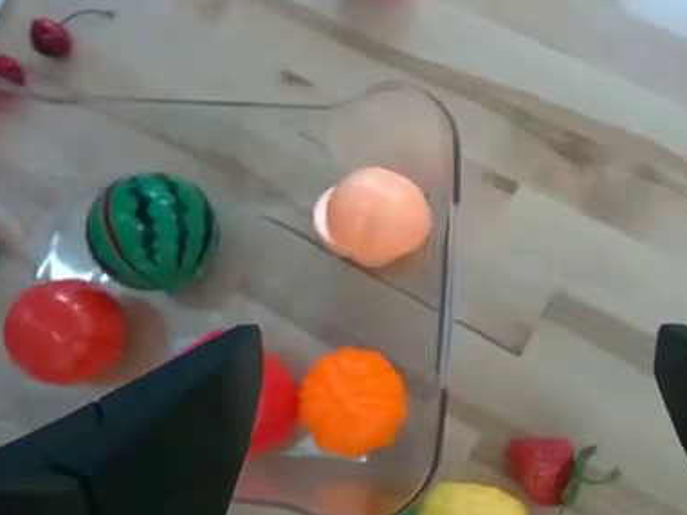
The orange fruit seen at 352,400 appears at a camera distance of 276 millimeters.
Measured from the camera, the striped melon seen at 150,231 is 295 millimeters away.
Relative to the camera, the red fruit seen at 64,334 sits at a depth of 306 millimeters.
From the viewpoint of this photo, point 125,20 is 404 millimeters away.
